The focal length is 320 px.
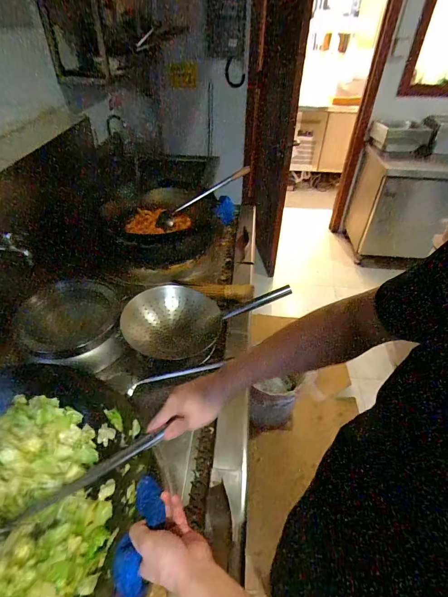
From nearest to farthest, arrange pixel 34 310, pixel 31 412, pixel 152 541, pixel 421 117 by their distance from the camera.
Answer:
pixel 152 541
pixel 31 412
pixel 34 310
pixel 421 117

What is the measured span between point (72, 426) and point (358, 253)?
2299mm

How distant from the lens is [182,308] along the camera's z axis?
1.035 meters

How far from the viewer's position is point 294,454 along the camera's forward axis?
1366 mm

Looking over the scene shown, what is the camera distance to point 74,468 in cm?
63.3

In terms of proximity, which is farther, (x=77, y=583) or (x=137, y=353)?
(x=137, y=353)

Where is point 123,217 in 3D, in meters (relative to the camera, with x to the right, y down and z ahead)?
(-0.396, -0.319, 1.272)

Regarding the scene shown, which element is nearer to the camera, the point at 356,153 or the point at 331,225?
the point at 356,153

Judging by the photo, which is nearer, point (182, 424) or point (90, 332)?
point (182, 424)

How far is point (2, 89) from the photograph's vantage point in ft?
2.735

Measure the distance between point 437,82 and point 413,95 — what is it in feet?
0.471

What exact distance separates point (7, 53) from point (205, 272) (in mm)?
817

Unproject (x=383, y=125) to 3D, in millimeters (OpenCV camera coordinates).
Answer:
(1024, -1111, 2072)

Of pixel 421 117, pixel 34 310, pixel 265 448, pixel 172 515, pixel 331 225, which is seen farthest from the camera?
pixel 331 225

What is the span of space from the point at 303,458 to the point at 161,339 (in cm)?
84.6

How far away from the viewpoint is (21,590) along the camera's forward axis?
481mm

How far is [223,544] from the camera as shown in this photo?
64.8 cm

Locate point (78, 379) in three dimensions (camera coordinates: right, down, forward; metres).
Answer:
(-0.397, 0.221, 0.879)

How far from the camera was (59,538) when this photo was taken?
0.527 meters

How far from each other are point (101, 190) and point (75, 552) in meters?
1.037

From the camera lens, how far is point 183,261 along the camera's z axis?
3.971 feet

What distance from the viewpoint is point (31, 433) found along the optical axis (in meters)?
0.640

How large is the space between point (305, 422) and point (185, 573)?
4.108 ft
